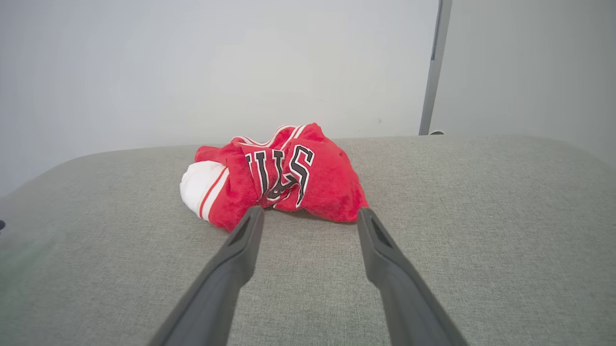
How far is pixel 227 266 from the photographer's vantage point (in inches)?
2.99

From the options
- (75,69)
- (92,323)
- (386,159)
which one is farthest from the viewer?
(75,69)

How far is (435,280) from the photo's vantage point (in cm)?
19.2

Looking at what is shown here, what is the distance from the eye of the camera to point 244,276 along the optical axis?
8.3 cm

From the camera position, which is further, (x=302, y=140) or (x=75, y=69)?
(x=75, y=69)

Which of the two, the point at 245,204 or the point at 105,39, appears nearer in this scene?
the point at 245,204

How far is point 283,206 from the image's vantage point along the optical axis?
0.851 feet

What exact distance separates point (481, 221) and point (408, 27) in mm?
467

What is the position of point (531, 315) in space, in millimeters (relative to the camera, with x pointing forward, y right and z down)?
(164, 164, 104)

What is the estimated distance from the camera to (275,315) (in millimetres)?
186

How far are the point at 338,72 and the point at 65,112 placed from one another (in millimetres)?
853

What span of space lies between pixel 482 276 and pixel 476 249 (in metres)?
0.028

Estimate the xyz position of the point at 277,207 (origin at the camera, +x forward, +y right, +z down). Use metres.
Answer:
(0.265, -0.032, 0.039)

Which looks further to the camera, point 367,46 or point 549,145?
point 367,46

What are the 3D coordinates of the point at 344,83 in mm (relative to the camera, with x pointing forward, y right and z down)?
(594, 95, -222)

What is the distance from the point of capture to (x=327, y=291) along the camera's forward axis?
195mm

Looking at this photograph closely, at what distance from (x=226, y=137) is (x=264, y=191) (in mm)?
503

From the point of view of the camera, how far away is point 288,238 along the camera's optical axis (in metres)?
0.242

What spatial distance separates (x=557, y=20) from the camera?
1.524ft

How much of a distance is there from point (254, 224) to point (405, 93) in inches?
23.69

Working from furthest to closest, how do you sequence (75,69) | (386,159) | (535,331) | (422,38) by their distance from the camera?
(75,69), (422,38), (386,159), (535,331)

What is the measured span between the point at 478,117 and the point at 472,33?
20.3cm

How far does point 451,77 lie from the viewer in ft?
1.841
